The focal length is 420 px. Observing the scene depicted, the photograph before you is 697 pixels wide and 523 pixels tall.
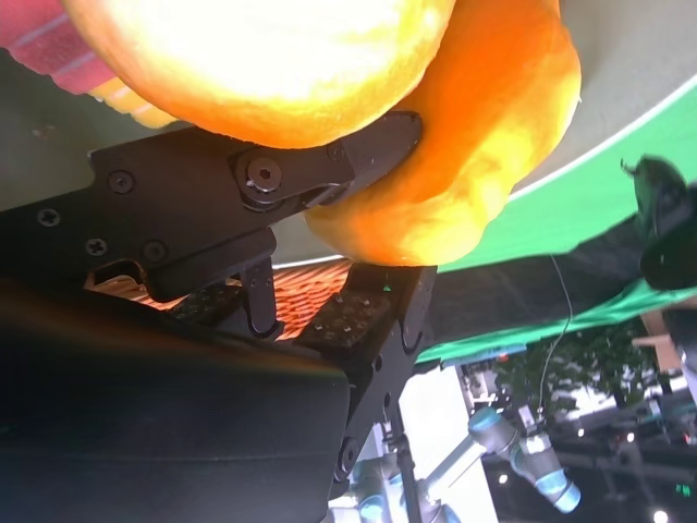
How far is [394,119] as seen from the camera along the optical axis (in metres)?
0.134

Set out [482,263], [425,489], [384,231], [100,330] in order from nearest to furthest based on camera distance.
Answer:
[100,330] → [384,231] → [482,263] → [425,489]

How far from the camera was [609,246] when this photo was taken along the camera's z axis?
951 millimetres

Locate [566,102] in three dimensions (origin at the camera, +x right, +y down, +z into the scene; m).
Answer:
(0.073, -0.054, 0.143)

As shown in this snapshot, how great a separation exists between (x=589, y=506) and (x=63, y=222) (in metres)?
5.793

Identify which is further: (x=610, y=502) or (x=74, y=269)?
(x=610, y=502)

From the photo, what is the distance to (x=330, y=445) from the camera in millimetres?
99

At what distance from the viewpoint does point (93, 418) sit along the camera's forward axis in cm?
6.2

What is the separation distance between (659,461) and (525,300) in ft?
16.217

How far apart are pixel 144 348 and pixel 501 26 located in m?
0.140

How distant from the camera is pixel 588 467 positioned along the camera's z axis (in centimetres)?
461.2

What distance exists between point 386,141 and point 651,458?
573.3 cm

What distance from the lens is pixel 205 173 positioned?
101 mm

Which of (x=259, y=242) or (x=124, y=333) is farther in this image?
(x=259, y=242)

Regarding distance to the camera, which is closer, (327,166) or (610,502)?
(327,166)

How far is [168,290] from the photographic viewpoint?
0.314ft

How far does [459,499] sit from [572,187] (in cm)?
163.1

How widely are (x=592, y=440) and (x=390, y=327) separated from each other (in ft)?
18.288

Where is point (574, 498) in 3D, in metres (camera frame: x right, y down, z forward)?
(0.552, 0.594, 1.046)

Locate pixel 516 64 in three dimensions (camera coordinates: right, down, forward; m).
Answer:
(0.053, -0.064, 0.137)

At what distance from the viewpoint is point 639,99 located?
5.98 inches

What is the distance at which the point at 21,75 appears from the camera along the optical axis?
0.160 m

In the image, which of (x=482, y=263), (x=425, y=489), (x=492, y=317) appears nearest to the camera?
(x=482, y=263)
